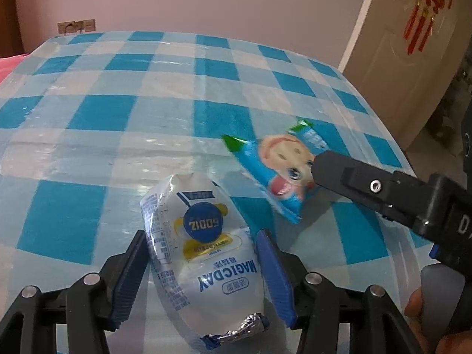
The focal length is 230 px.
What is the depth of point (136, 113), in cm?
19.6
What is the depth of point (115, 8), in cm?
108.4
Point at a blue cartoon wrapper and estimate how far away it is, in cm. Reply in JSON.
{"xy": [277, 172], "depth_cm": 13.7}
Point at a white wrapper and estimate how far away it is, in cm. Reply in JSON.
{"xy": [203, 261], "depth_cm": 10.1}
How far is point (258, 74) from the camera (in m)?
0.285
